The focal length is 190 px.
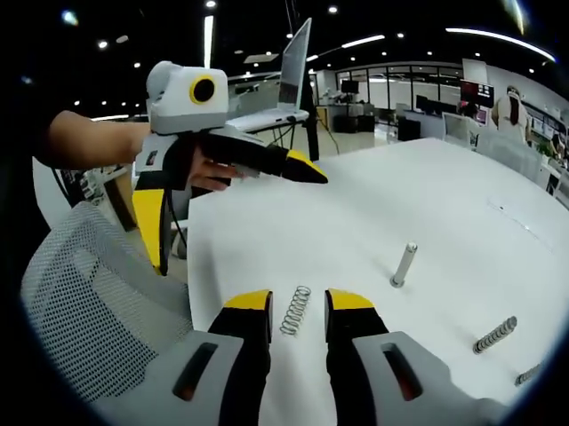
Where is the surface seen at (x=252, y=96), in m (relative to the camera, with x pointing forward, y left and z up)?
(4.661, 1.180, 3.270)

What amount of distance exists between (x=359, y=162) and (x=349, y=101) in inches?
210.78

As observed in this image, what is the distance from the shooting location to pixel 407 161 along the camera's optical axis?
491mm

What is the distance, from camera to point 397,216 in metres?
0.27

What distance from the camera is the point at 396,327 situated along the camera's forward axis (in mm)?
130

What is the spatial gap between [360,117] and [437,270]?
5.49 m

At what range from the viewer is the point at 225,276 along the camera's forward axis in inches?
8.34

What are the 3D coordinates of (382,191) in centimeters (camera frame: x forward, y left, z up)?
(34.8, -18.1, 3.6)

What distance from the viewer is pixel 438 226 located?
0.23 metres

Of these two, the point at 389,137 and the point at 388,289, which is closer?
the point at 388,289

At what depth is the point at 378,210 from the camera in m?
0.29

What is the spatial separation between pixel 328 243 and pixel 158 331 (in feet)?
0.75

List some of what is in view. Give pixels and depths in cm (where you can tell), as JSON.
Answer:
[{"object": "spring", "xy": [295, 311], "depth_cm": 16.5}, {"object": "mesh chair", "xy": [80, 301]}]

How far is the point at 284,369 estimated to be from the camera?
0.373 ft

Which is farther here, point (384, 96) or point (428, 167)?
point (384, 96)

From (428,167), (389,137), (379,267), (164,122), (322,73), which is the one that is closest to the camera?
(164,122)

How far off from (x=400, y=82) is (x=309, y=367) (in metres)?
6.56

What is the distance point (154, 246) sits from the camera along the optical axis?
0.07 metres
